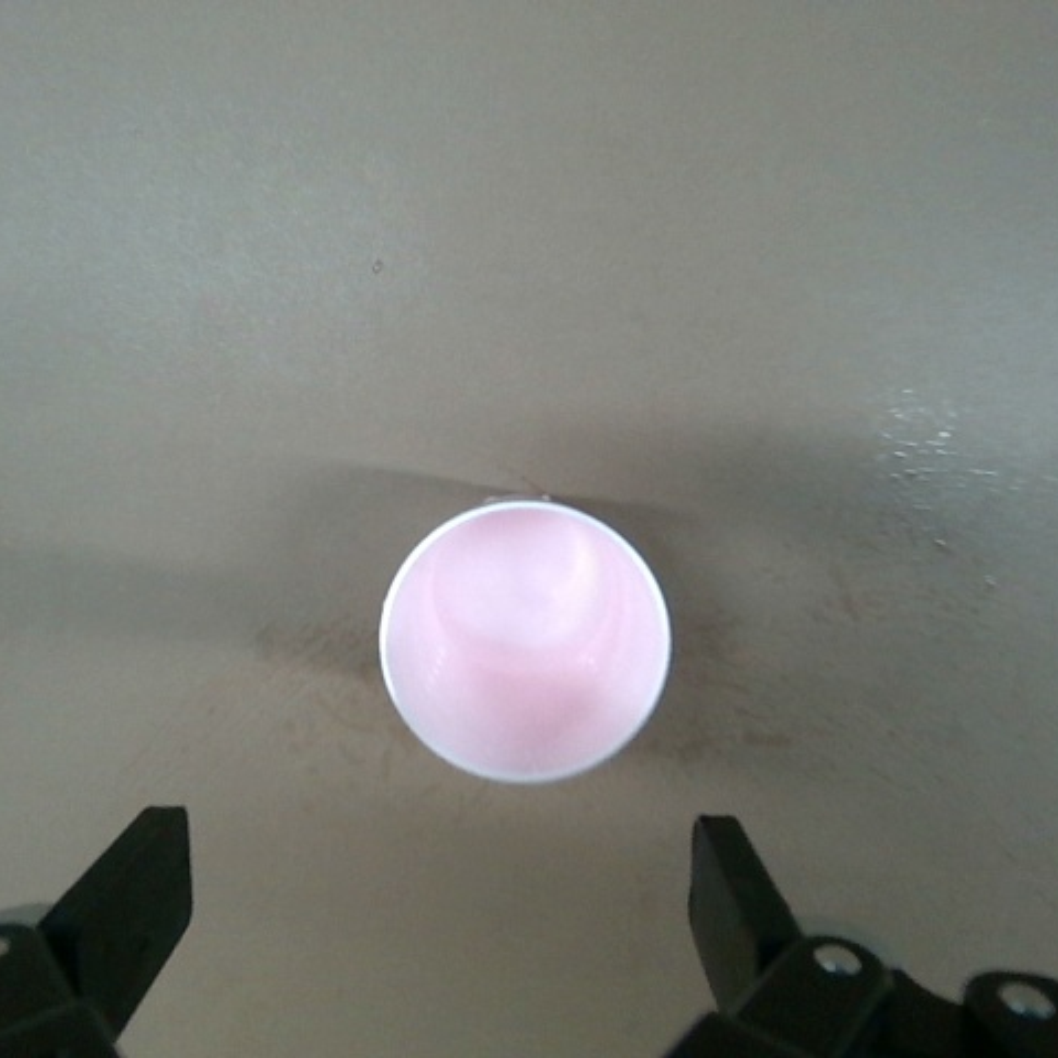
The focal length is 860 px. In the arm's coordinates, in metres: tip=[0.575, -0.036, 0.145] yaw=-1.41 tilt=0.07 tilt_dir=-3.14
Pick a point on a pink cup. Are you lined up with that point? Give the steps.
Pink cup: pixel (527, 640)
Where the gripper would land: (472, 646)
Gap right in the picture ~ 0.020 m
Gap up in the picture ~ 0.002 m
Picture right, in the arm's axes = (cos(yaw), sin(yaw)) = (cos(-1.41), sin(-1.41)) = (0.160, -0.987)
Picture up, in the arm's axes = (-sin(yaw), cos(yaw)) = (0.987, 0.160)
Move = gap right * picture right + gap up * picture up = 0.020 * (0.160, -0.987) + 0.002 * (0.987, 0.160) = (0.005, -0.019) m
Target = tip + move = (0.575, -0.036) + (0.005, -0.019) = (0.580, -0.055) m
Distance to move = sqrt(0.005**2 + (-0.019)**2) = 0.01965 m
Lined up (within 0.02 m)? 0.01965 < 0.02, so yes
